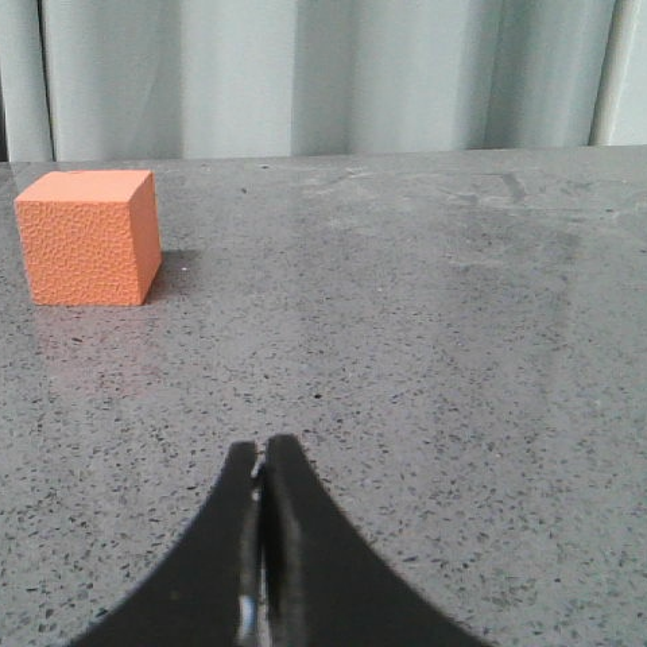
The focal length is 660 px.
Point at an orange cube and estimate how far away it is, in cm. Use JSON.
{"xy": [88, 237], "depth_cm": 34.5}
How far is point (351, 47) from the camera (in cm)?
62.4
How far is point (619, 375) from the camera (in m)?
0.291
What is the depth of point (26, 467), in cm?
24.4
